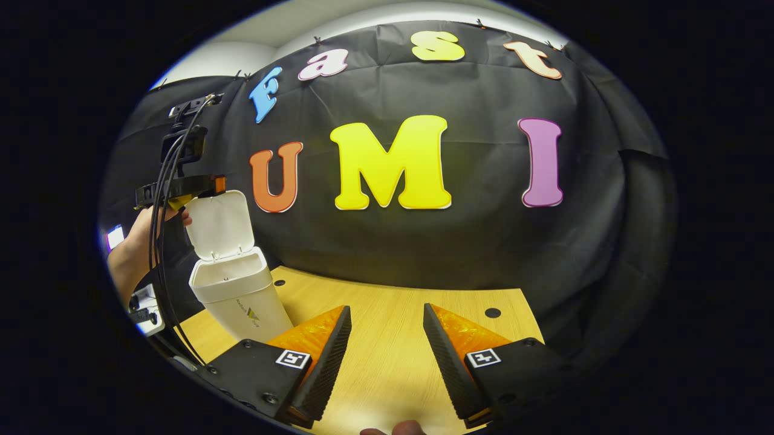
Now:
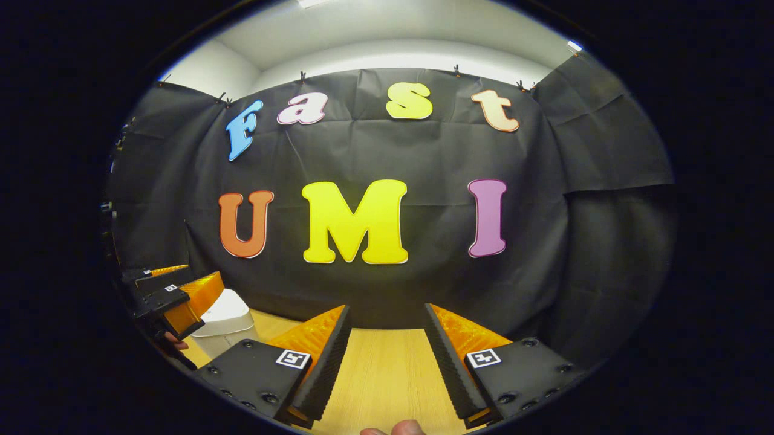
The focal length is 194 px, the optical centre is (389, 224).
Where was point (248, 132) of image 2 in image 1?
[271, 94]
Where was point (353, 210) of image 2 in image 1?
[387, 149]
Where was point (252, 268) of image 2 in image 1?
[284, 222]
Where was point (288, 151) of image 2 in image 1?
[314, 102]
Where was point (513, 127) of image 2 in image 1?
[556, 75]
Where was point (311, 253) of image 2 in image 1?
[342, 199]
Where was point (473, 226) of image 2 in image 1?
[527, 169]
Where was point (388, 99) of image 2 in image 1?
[413, 45]
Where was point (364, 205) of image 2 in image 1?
[399, 142]
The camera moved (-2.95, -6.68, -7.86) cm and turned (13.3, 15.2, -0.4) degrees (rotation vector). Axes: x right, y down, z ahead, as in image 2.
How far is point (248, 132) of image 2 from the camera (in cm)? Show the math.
Same point in image 1: (271, 94)
Lens distortion: too large to triangulate
Depth ~ 62.7 cm
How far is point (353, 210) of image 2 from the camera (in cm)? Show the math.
Same point in image 1: (387, 149)
Lens distortion: too large to triangulate
Depth ~ 63.8 cm
